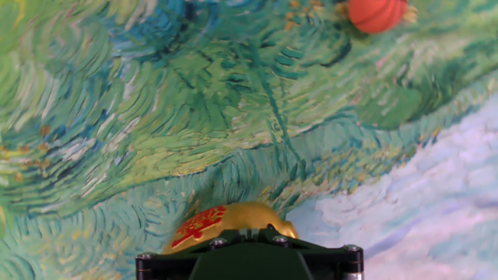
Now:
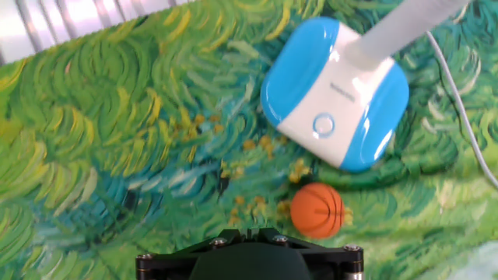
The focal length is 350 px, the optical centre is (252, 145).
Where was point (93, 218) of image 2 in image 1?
[159, 29]
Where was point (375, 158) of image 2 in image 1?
out of view
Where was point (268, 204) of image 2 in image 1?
[324, 7]
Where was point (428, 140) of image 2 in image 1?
out of view
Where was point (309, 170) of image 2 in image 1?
out of view
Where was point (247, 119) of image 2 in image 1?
out of view
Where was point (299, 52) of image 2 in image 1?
out of view
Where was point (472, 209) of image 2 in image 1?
out of view
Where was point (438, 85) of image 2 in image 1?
out of view
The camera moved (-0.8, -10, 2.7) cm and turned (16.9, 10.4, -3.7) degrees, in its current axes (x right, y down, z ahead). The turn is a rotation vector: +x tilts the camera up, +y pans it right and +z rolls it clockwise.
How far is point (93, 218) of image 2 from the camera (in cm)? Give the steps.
In image 1: (159, 29)
Lens distortion: small
Corrected for the turn = (159, 29) rotated by (-16.9, -10.4, 3.7) degrees = (98, 125)
Parallax in y = 125 − 218 = -93 px
Pixels from centre = 125 − 145 = -20 px
Depth = (focal length × move down − pixels from centre × move ahead) ÷ parallax = (350 × (-10) − (-20) × 2.7) ÷ (-93) = (-3500 − (-54)) ÷ (-93) = -3446 ÷ (-93) = 37.1 cm
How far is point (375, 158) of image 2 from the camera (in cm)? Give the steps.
In image 1: out of view, so can't triangulate
Depth ≈ 43.2 cm
